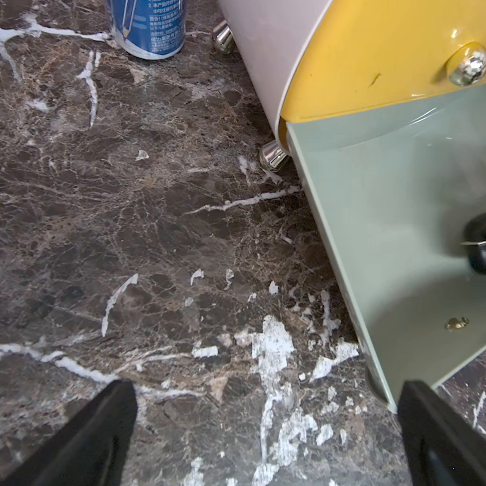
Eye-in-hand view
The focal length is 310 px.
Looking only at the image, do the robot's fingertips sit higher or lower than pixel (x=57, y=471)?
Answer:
higher
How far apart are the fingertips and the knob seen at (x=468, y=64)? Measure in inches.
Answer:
8.0
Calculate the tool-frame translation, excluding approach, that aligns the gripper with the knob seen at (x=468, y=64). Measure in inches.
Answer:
right 4.7, then up 3.2
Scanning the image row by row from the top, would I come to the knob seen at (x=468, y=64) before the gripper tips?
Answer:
yes
